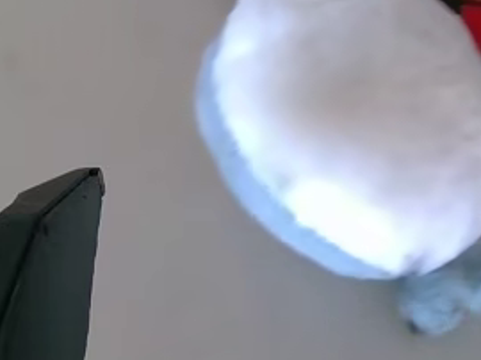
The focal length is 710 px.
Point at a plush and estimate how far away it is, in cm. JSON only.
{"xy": [357, 129], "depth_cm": 17.1}
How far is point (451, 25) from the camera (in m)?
0.19
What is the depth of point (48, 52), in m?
0.25
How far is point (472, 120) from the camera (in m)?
0.18
